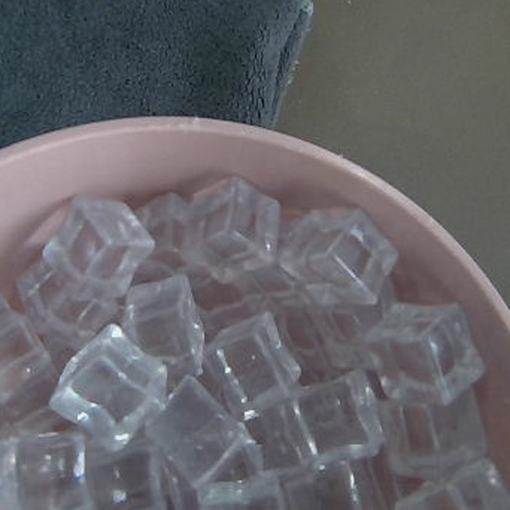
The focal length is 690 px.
Where should a robot be, left or right of the ice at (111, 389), to push it away from the side edge of the picture it's nearest?
A) right
B) left
Answer: B)
If air were blown at the ice from the outside inward toward the photo's middle, which way would the ice be pushed, right or left?
A) right
B) left
Answer: A)
Suppose someone pokes the grey cloth at (97, 18) so it slides left in the picture; does it go away from the centre or toward the centre of the frame?
A) away from the centre
B) toward the centre
Answer: A)
To tow the grey cloth at (97, 18) toward the nearer side edge of the picture, do you pull it left?
A) no
B) yes
Answer: B)
